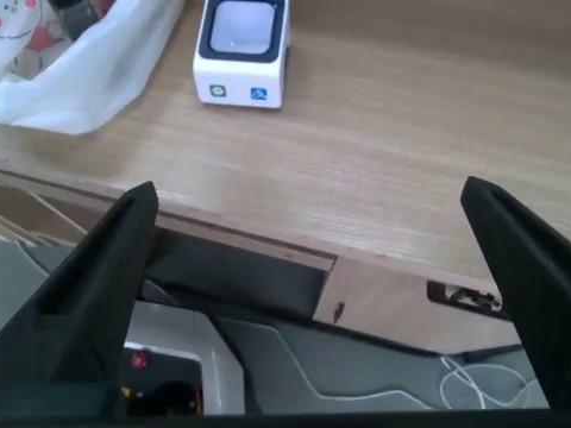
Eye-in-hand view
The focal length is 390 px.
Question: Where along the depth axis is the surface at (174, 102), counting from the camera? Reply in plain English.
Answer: Looks like 43.3 centimeters.

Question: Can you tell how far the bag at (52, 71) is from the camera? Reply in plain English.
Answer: Roughly 36.2 centimeters from the viewpoint.

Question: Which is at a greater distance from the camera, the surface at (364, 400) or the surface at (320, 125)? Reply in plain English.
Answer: The surface at (364, 400) is deeper.

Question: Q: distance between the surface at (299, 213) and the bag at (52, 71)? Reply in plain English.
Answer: Around 27.3 centimeters.

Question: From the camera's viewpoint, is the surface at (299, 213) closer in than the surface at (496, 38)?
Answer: yep

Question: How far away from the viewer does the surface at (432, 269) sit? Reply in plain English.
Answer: 38.6 centimeters from the camera.

